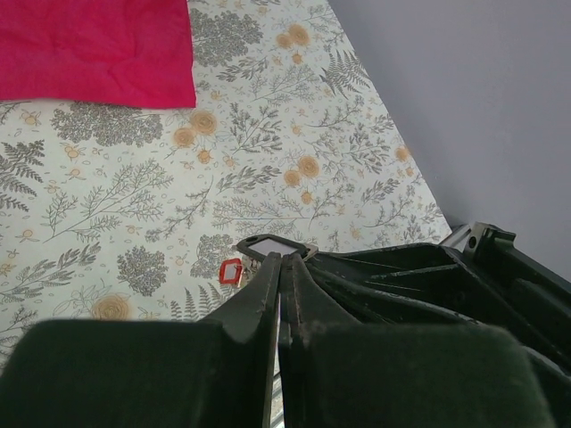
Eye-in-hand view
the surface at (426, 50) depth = 0.65 m
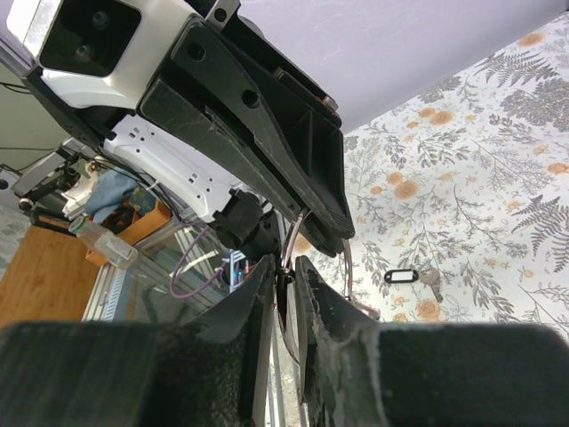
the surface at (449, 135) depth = 0.62 m
